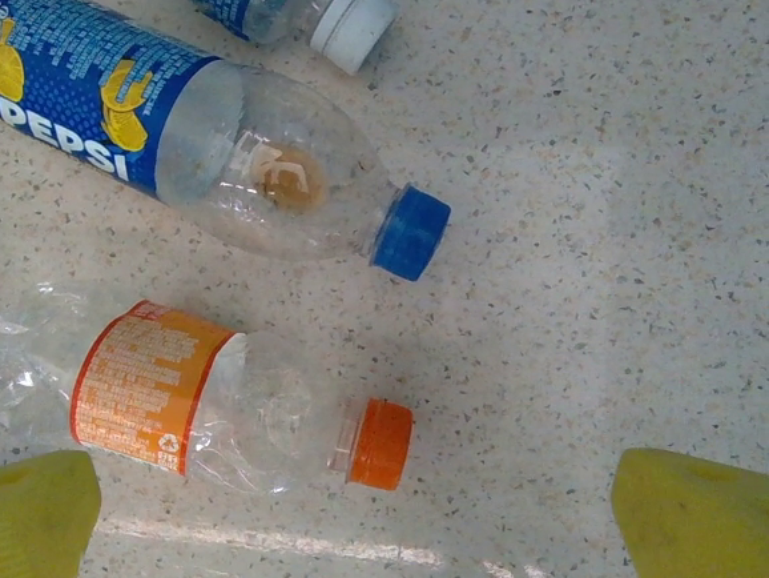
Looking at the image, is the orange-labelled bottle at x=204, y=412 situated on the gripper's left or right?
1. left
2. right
1.
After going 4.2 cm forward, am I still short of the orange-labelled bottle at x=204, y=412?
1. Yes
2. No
1.
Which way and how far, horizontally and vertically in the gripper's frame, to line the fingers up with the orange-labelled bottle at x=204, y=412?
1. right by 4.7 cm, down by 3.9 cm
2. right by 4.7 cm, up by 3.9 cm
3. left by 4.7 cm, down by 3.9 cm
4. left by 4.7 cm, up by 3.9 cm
3.
